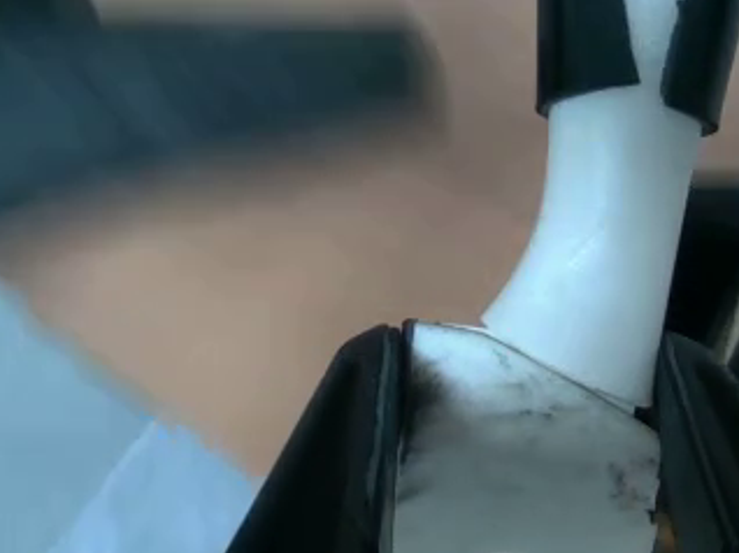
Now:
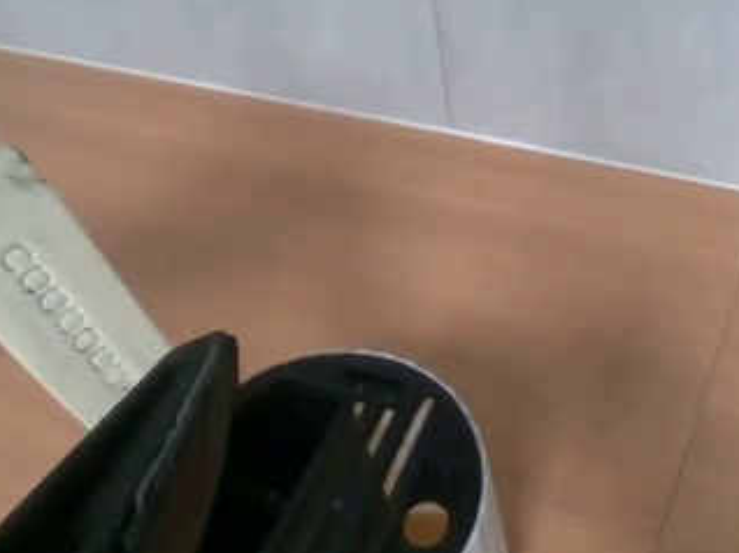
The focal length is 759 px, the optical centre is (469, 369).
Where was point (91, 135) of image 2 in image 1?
out of view
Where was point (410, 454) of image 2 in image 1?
out of view
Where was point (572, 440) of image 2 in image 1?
out of view
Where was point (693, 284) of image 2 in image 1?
out of view
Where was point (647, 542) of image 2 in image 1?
out of view
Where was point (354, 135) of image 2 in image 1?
out of view
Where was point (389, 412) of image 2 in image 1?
out of view
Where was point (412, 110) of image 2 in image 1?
out of view
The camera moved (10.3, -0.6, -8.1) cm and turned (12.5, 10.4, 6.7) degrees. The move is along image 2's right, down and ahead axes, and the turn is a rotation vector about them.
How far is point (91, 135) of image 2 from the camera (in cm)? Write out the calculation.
In image 1: out of view, so can't triangulate
Depth ≈ 87.2 cm
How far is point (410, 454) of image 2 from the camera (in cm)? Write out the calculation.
In image 1: out of view, so can't triangulate
Depth ≈ 33.5 cm
